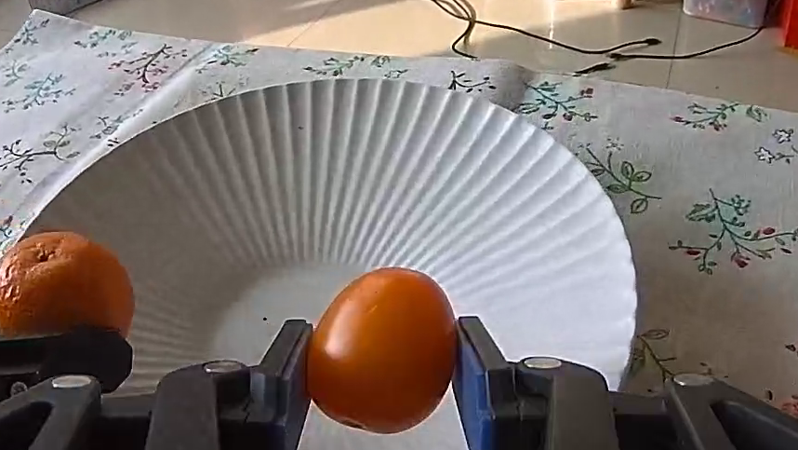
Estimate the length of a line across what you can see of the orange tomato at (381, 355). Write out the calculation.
Actual span ≈ 3.2 cm
Opposite edges: (364, 429), (402, 269)
Span in pixels = sqrt((402 - 364)^2 + (429 - 269)^2) = 164 px
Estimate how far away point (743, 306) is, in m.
0.216
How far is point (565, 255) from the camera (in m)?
0.207
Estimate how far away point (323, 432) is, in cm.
19.6
